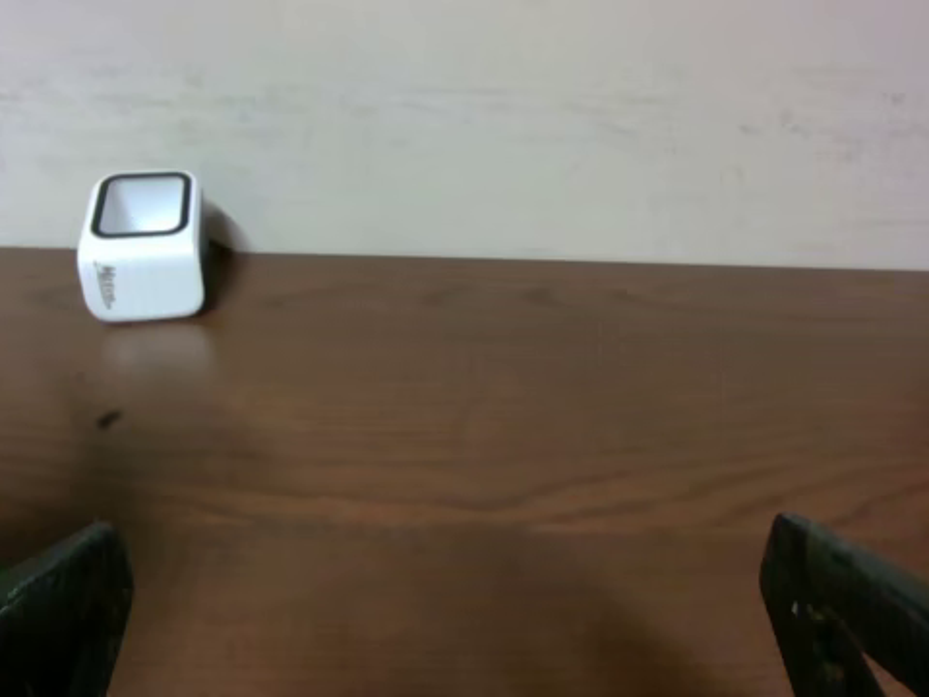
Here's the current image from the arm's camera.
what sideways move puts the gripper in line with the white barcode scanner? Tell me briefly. Estimate: 22.3cm left.
